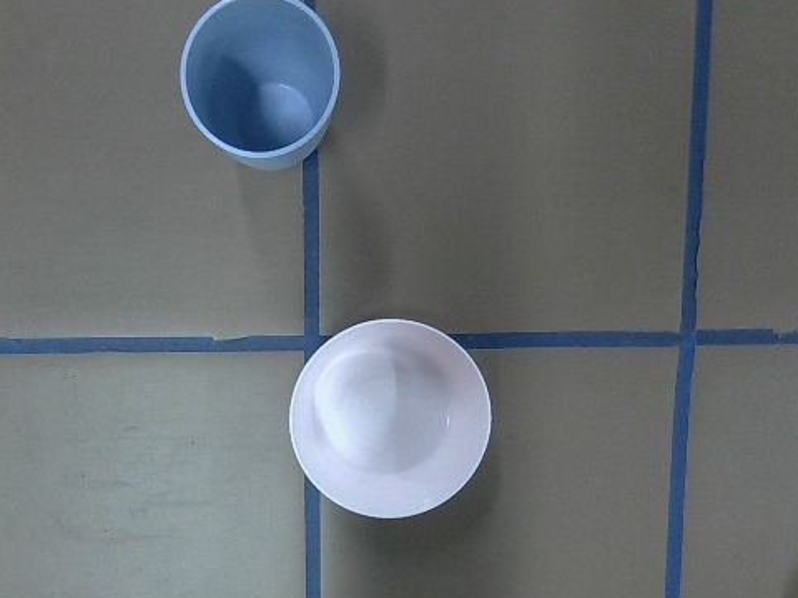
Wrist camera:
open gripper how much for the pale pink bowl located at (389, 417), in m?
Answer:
Somewhere near 0.120 m.
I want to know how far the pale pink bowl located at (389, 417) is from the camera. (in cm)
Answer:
49.3 cm.
